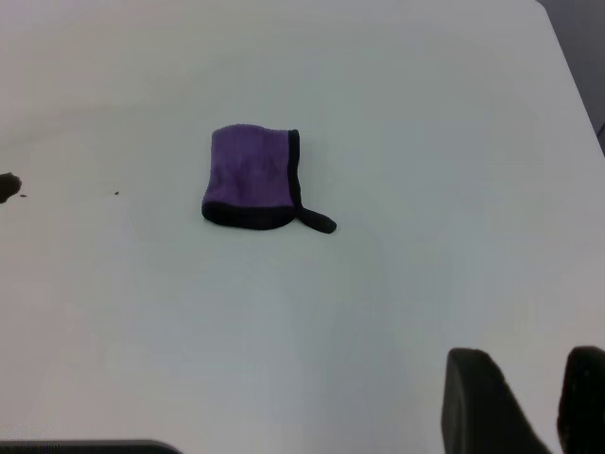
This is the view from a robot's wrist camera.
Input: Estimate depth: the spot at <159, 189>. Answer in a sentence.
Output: It's about 59 cm away.
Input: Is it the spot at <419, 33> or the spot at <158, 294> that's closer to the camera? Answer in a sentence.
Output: The closer one is the spot at <158, 294>.
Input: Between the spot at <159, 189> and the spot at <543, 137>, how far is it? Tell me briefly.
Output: Somewhere around 42 cm.
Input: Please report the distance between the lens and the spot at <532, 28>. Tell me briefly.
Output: Around 74 cm.
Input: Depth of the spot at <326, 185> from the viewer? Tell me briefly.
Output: 59 cm, roughly.
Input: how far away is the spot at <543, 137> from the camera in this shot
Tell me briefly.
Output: Approximately 63 cm.
